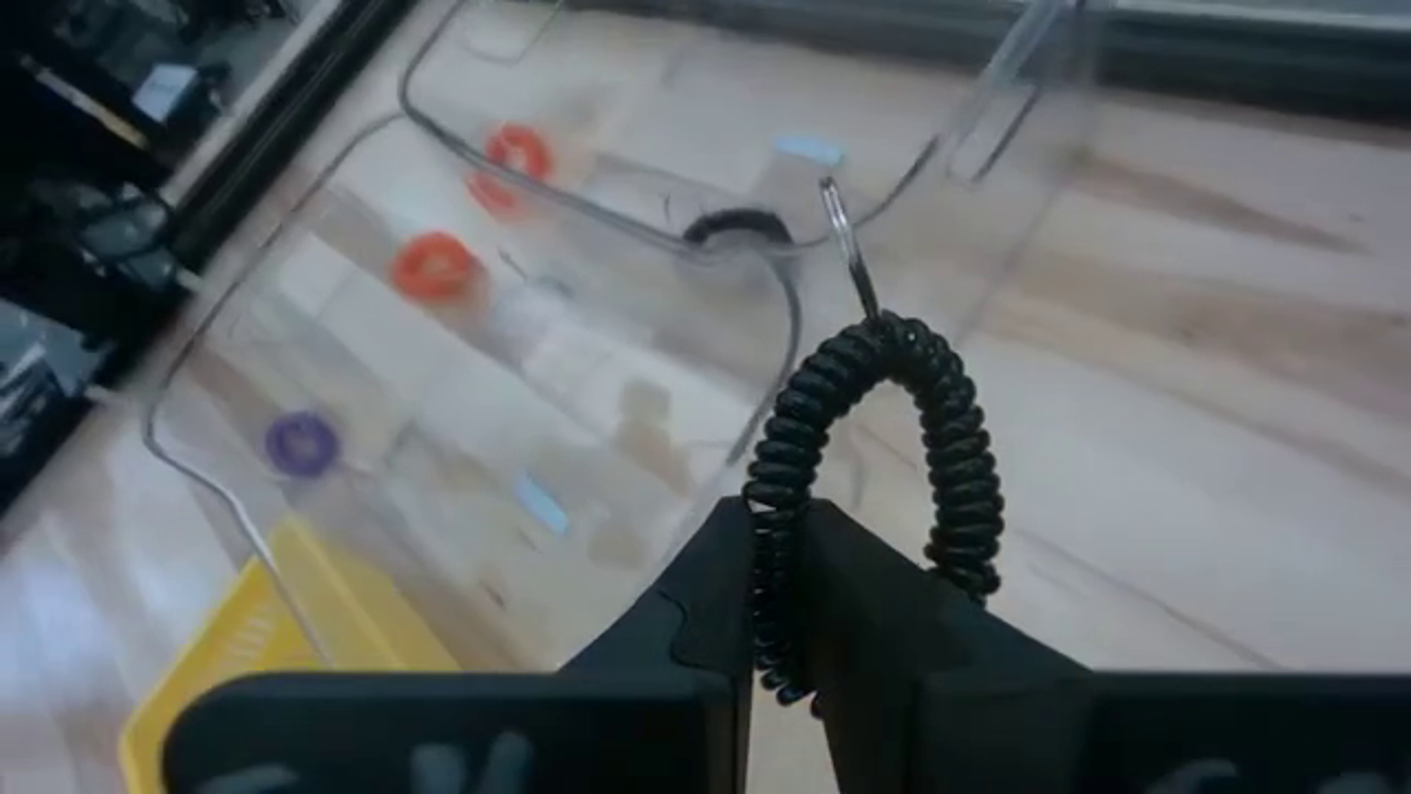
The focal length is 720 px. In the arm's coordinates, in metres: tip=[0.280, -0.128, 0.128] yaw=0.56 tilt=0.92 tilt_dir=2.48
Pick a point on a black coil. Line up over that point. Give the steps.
Black coil: pixel (885, 349)
Where the gripper would land: (932, 656)
Gap right in the image ≈ 0.021 m, after correcting for the viewing angle (in raw pixels, the point is left of the landing spot)
Gap up in the image ≈ 0.019 m
Image right, in the arm's axes = (cos(yaw), sin(yaw)) = (cos(0.56), sin(0.56)) = (0.847, 0.531)
Image up, in the arm's axes = (-sin(yaw), cos(yaw)) = (-0.531, 0.847)
Move = gap right × image right + gap up × image up = 0.021 × (0.847, 0.531) + 0.019 × (-0.531, 0.847) = (0.008, 0.027) m
Target = tip + move = (0.280, -0.128) + (0.008, 0.027) = (0.288, -0.101) m
Distance to move = √(0.008² + 0.027²) = 0.028 m
Lined up to begin with (within 0.02 m)? 0.028 ≥ 0.02, so no
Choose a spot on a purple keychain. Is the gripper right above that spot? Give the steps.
Purple keychain: pixel (300, 444)
Where the gripper would land: (932, 656)
Gap right in the image ≈ -0.335 m
Gap up in the image ≈ 0.136 m
Image right, in the arm's axes = (cos(yaw), sin(yaw)) = (cos(0.56), sin(0.56)) = (0.847, 0.531)
Image up, in the arm's axes = (-sin(yaw), cos(yaw)) = (-0.531, 0.847)
Move = gap right × image right + gap up × image up = -0.335 × (0.847, 0.531) + 0.136 × (-0.531, 0.847) = (-0.356, -0.063) m
Target = tip + move = (0.280, -0.128) + (-0.356, -0.063) = (-0.076, -0.191) m
Distance to move = √((-0.356)² + (-0.063)²) = 0.362 m
Lined up (within 0.02 m)? 0.362 ≥ 0.02, so no
